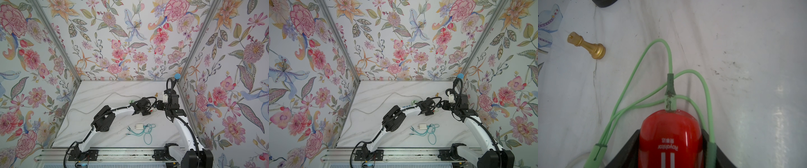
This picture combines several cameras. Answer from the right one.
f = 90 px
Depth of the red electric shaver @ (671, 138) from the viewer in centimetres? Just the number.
6.6

